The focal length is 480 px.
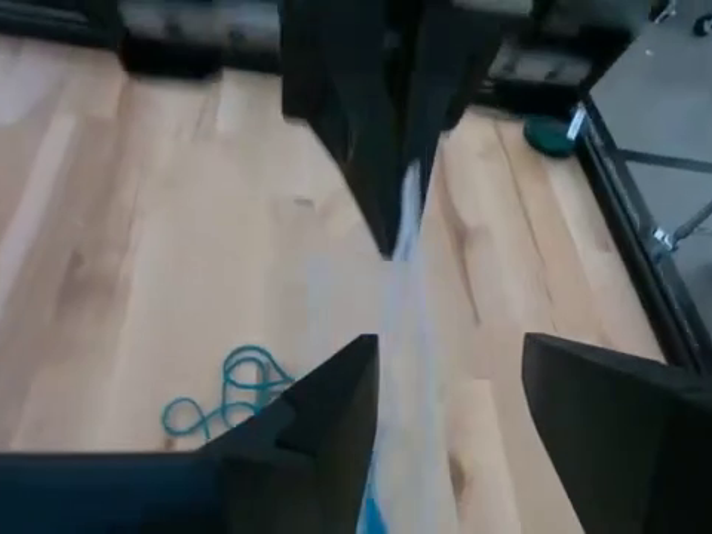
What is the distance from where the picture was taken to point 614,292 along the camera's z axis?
0.44 m

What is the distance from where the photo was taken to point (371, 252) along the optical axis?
416mm

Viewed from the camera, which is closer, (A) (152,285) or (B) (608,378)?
(B) (608,378)

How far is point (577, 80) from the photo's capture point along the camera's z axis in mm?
189

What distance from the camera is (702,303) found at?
4.612 ft

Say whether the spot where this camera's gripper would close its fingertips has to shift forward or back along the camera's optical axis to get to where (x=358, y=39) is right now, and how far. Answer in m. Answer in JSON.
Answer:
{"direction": "forward", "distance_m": 0.040}

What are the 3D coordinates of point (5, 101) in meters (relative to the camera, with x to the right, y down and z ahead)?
(-0.296, -0.140, 0.436)

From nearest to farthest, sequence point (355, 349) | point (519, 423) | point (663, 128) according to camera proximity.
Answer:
point (355, 349)
point (519, 423)
point (663, 128)

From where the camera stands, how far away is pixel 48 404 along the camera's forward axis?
30.9 cm

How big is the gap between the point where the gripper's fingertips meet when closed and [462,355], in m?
0.28

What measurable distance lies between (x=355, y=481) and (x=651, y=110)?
2.48m

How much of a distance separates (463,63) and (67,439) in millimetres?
304

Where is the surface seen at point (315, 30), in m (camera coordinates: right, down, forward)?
(-0.012, -0.073, 0.150)

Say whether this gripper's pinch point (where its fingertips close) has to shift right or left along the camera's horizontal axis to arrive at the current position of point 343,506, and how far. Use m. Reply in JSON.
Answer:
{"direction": "left", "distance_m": 0.023}

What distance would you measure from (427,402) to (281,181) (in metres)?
0.23

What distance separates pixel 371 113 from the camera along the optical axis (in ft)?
0.48

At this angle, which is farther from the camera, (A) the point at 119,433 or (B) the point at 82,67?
(B) the point at 82,67

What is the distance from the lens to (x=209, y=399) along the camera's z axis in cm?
32.6

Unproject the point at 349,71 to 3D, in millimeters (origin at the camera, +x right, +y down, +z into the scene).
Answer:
(-2, -60, 149)

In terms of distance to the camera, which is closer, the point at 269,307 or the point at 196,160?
the point at 269,307

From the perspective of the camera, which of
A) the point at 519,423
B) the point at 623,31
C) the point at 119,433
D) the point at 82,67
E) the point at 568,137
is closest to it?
the point at 623,31

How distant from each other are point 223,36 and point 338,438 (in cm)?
15.3

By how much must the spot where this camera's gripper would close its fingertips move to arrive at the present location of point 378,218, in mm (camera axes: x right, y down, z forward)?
(-14, -34, 38)

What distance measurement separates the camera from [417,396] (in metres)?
0.35

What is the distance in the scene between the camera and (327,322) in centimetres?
37.1

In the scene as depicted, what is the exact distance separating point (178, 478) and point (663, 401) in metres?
0.06

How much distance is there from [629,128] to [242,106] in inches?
77.00
